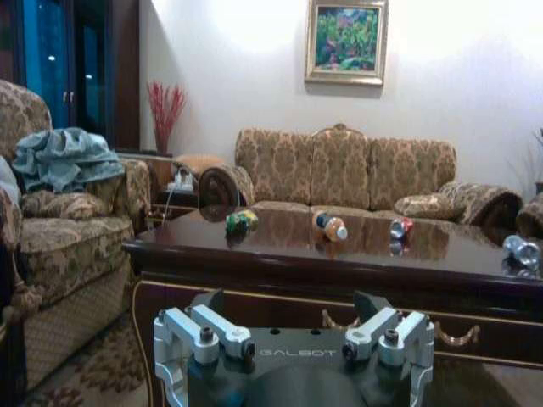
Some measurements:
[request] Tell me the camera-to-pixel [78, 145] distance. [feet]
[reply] The camera is 4.8 feet from pixel [78, 145].
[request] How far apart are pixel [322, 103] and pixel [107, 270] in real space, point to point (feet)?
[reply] That's roughly 7.4 feet.
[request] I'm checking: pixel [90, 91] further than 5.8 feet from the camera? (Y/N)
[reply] Y
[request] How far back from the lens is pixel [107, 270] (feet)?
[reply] Its depth is about 4.2 feet.
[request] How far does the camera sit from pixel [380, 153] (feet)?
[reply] The depth is 8.3 feet.
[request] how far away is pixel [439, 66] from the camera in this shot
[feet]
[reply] 8.9 feet or so.
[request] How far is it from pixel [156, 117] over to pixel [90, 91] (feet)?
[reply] Roughly 2.1 feet in a straight line.
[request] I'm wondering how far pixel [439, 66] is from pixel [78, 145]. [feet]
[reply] Best guess: 10.1 feet.
